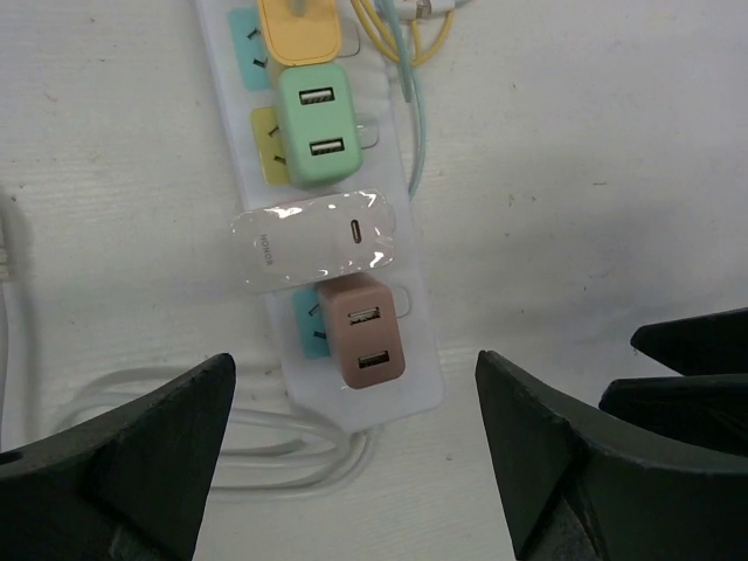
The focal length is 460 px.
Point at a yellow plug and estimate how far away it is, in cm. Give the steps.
Location: (298, 29)
Edges: (263, 34), (340, 28)
Size in the image = sqrt((340 - 263)^2 + (34 - 28)^2) = 77 px
Physical size ≈ 3.0 cm
Distance from the camera = focal length * physical size / size in the image = 460 * 3.0 / 77 = 17.9 cm
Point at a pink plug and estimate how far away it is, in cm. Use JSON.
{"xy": [362, 333], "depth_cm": 17.9}
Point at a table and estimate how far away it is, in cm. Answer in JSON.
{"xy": [608, 175], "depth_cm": 28.6}
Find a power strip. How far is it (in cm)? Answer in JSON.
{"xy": [423, 380], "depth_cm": 24.3}
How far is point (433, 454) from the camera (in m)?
0.28
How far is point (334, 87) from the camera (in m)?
0.18
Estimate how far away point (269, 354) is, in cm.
24.6
